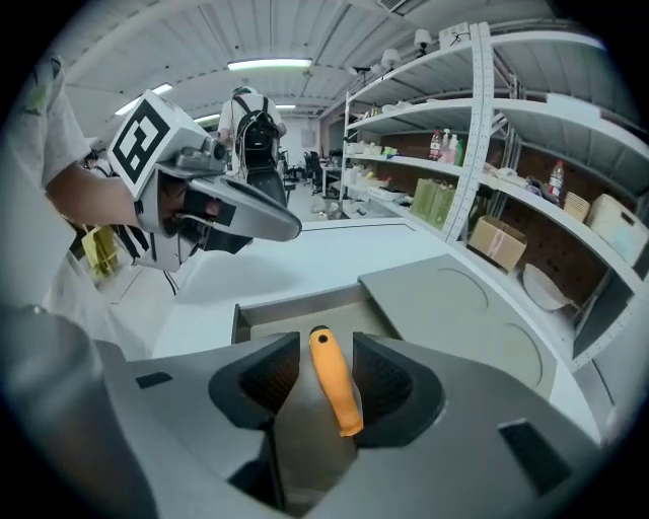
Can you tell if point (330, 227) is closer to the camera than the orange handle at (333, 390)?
No.
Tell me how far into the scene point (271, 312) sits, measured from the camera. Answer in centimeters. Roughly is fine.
16cm.
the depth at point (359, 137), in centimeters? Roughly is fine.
196cm.
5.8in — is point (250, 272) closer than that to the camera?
No.
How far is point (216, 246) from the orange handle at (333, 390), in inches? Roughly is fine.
8in.
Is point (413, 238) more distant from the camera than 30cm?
Yes.
